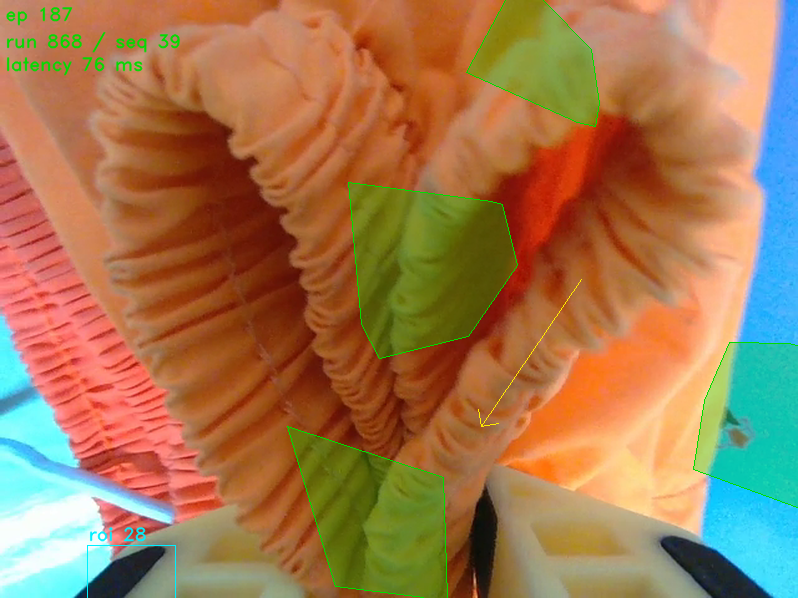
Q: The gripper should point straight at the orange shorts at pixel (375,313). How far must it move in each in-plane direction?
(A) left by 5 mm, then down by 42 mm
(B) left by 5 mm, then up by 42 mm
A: (B)
